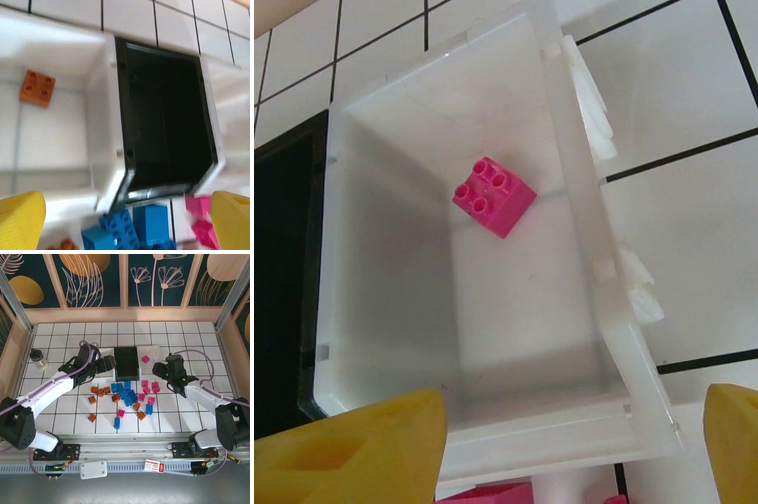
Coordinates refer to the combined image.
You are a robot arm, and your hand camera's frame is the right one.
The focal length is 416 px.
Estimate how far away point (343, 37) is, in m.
0.37
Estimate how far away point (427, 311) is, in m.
0.22
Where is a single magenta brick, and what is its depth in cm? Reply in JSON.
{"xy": [493, 196], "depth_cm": 22.1}
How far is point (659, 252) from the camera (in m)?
0.20
